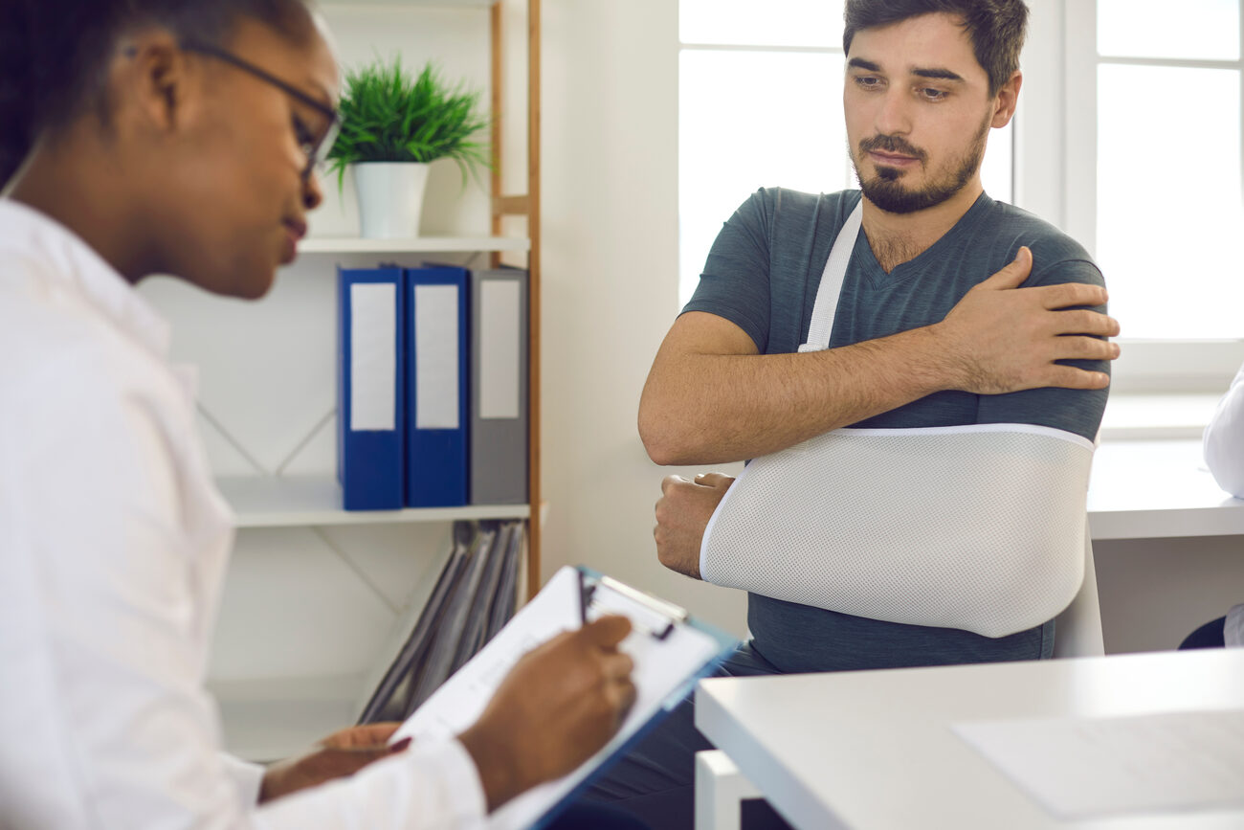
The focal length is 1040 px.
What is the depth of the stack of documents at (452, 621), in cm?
162.2
